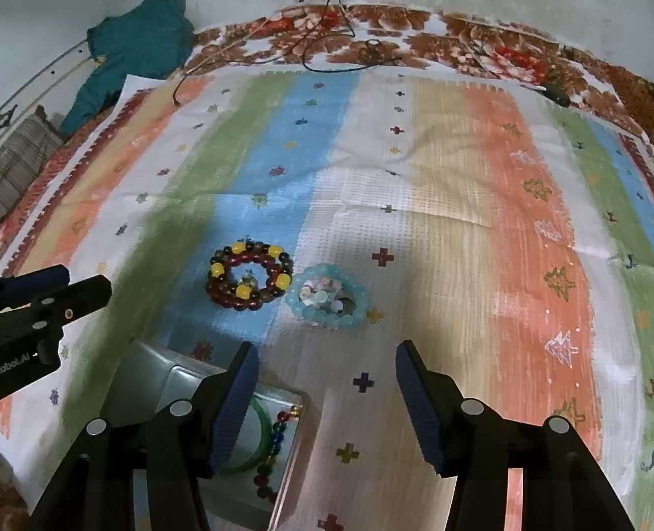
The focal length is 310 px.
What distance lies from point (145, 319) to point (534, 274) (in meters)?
0.393

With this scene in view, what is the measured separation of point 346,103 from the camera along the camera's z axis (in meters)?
0.447

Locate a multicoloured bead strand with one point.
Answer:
[273, 449]

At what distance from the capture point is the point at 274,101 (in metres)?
0.476

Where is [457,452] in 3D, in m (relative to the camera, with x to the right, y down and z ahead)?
(0.033, 0.047, 0.062)

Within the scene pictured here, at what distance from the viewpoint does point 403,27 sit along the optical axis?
2.004ft

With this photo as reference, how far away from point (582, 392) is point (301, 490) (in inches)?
9.97

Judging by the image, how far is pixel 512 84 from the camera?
484 millimetres

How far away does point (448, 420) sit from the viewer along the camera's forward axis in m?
0.071

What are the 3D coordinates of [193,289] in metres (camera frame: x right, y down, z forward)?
(-0.133, 0.023, 0.286)

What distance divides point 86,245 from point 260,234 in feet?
0.895

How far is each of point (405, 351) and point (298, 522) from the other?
166 mm

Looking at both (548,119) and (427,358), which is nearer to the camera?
(427,358)

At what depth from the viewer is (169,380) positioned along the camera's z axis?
0.746 feet

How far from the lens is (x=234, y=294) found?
0.277m

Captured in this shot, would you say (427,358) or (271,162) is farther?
(271,162)

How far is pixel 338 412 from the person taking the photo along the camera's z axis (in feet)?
0.695

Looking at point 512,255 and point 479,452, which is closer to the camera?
point 479,452
